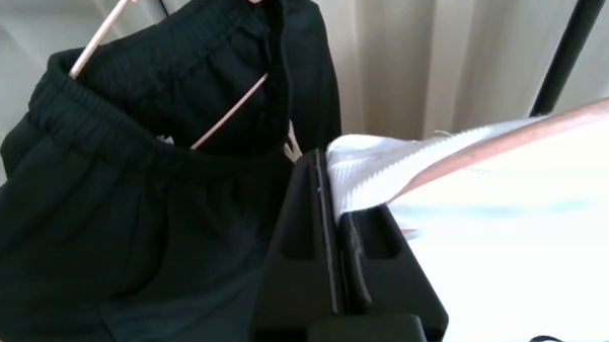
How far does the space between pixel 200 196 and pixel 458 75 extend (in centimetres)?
56.4

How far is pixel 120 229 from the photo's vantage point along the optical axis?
0.246 m

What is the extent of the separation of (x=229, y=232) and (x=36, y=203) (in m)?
0.153

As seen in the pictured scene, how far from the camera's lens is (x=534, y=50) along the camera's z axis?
518 millimetres

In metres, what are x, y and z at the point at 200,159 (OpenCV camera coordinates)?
(-0.081, -0.009, 0.255)

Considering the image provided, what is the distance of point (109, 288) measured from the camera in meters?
0.255

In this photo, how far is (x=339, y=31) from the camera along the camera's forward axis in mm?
579

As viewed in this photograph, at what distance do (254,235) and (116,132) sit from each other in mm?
194

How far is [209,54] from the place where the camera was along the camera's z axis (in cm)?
31.7

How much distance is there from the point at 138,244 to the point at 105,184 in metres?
0.054

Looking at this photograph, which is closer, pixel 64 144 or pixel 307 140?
pixel 64 144

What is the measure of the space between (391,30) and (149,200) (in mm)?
508

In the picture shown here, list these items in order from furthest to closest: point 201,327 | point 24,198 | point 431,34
point 431,34 > point 201,327 > point 24,198

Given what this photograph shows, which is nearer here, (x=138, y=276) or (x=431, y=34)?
(x=138, y=276)

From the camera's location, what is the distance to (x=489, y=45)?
1.878ft

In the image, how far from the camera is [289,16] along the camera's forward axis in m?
0.344

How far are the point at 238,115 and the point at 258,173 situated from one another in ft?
0.248

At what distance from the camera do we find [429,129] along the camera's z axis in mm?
739

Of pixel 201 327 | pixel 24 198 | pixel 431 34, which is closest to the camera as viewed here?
pixel 24 198

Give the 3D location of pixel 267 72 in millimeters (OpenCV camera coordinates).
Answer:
(-41, -109, 364)

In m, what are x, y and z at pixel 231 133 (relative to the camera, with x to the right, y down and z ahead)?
(-0.077, -0.041, 0.350)

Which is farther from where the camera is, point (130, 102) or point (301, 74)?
point (301, 74)

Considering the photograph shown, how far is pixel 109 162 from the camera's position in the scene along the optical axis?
0.757ft
